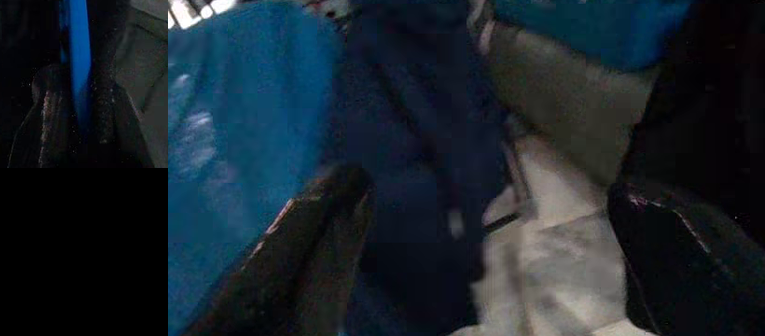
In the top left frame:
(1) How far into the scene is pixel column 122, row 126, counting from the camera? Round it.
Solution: Pixel column 122, row 126 sits about 7 centimeters away.
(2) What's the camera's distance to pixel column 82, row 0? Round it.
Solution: Depth: 8 centimeters.
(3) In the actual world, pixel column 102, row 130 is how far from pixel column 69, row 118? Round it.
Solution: Around 1 centimeter, point to point.
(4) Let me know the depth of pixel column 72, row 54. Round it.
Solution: Looks like 8 centimeters.
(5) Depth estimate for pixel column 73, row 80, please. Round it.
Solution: I'd say 7 centimeters.
